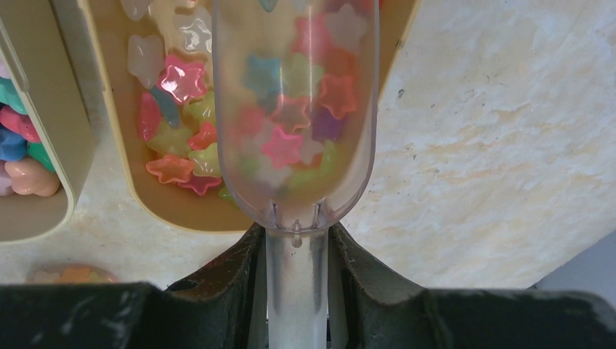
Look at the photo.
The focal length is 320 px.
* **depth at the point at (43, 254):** 8.6 in
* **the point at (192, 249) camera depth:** 9.7 in
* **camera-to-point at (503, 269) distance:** 15.8 in
